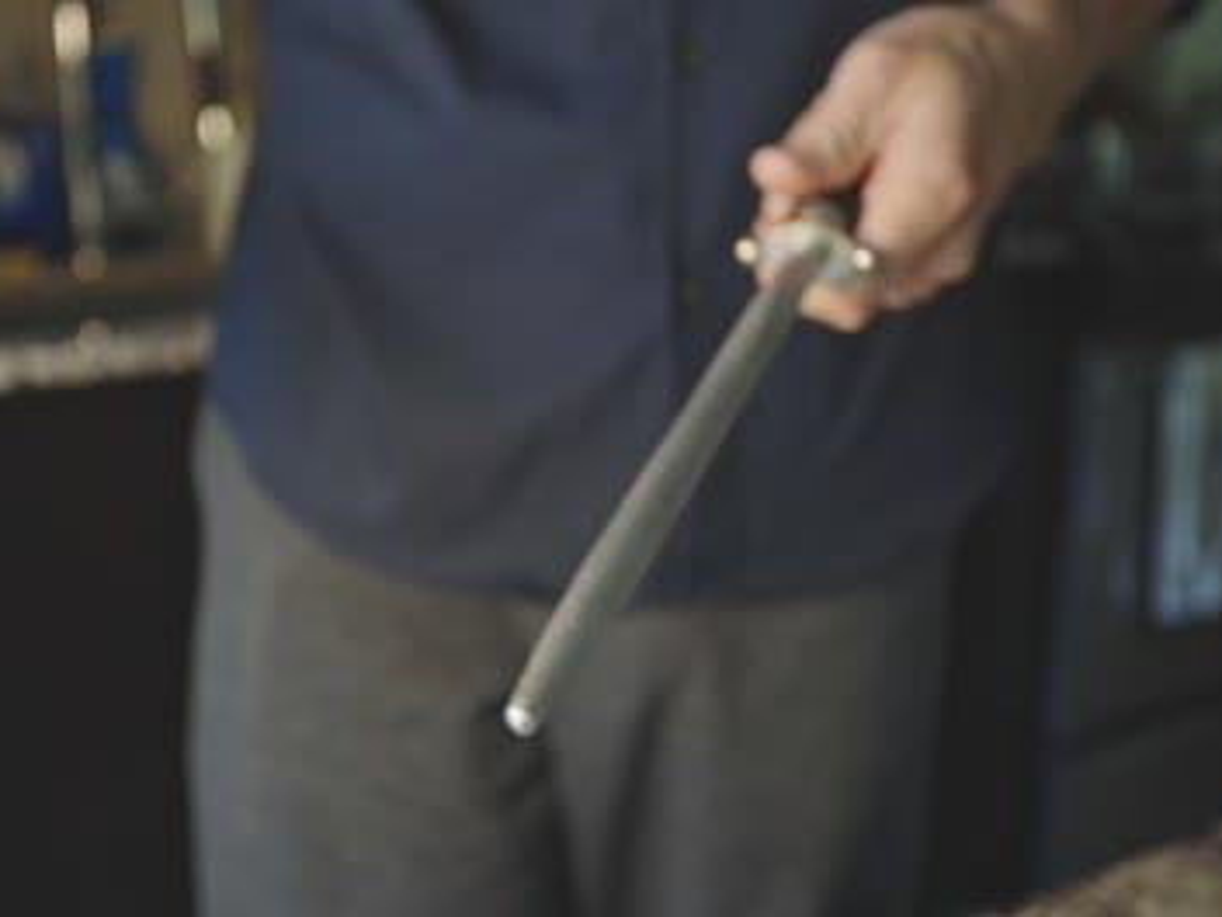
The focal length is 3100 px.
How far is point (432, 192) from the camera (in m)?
1.55
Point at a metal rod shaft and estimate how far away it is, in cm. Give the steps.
Position in the image: (661, 491)
Edges: (512, 731), (814, 248)
Size in pixels = √((814 − 512)² + (731 − 248)²) = 570 px
True size ≈ 21.0 cm
Distance = focal length × true size ÷ size in pixels = 3100 × 21.0 ÷ 570 = 114.2 cm
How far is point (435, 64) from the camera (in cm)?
153.0
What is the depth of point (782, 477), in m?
1.56
